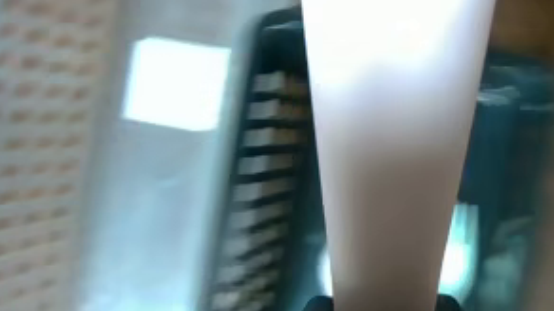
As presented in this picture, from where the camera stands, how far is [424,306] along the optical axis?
0.281 feet

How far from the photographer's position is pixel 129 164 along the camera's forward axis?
1.205 feet

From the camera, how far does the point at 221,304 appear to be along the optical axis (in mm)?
278

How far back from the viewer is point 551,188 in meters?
0.297

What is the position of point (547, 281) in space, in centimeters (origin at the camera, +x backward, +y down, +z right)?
(-30.0, 6.5, 13.8)

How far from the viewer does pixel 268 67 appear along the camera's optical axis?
266mm

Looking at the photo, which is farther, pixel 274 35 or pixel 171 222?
pixel 171 222

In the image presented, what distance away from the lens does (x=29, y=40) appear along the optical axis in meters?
0.310

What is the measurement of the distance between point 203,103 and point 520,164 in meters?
0.174

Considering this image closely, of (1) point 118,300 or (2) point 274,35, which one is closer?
(2) point 274,35

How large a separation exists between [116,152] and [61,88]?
0.051m

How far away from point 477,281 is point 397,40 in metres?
0.272

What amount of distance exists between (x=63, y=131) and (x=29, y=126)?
2.3 centimetres

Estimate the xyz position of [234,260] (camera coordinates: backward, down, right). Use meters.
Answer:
(-0.280, 0.046, -0.017)

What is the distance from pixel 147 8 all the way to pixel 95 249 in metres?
0.141

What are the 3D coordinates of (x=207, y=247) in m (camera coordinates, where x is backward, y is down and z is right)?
(-0.256, 0.036, -0.026)

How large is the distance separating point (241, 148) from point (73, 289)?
174 mm

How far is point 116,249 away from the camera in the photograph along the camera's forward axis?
14.71 inches

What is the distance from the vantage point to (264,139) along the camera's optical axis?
28.4cm

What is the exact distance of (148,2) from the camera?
357mm
